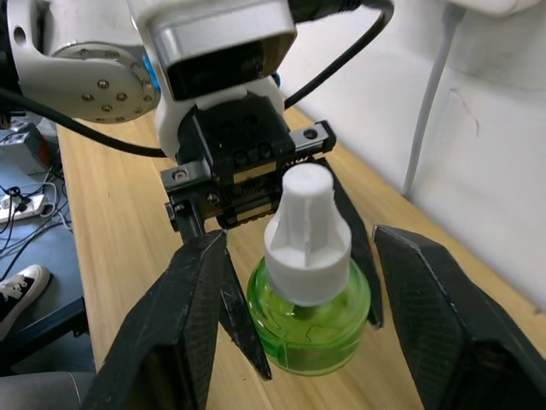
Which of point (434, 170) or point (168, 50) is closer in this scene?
point (168, 50)

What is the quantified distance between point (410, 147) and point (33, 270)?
1152 mm

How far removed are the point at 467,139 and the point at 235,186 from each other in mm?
200

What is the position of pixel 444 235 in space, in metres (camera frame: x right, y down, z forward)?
(0.140, 0.023, 0.272)

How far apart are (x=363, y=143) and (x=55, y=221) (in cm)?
125.1

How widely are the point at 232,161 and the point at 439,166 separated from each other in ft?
0.74

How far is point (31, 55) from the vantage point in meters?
0.16

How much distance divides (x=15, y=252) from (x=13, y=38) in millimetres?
1276

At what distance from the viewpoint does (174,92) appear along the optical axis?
107 millimetres

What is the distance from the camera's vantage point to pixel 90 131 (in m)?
0.18

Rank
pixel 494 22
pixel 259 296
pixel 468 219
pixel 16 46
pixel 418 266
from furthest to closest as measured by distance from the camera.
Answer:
pixel 468 219
pixel 494 22
pixel 16 46
pixel 259 296
pixel 418 266

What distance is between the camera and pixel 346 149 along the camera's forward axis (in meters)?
0.36

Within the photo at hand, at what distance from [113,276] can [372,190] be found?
0.24m

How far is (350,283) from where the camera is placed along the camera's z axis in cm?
10.7

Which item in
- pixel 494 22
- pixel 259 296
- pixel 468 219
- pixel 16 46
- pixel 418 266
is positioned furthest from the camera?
pixel 468 219

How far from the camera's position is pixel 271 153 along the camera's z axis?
135mm

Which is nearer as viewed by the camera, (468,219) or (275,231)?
(275,231)

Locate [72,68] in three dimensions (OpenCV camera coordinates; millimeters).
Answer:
(-101, -70, 166)

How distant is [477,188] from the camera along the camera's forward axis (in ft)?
0.86

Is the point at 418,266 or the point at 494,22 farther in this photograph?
the point at 494,22

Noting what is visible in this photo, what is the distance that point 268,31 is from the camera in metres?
0.09

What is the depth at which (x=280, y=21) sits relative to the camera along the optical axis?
0.09 meters

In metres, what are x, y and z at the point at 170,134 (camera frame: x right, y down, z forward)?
(-0.047, -0.033, 0.151)
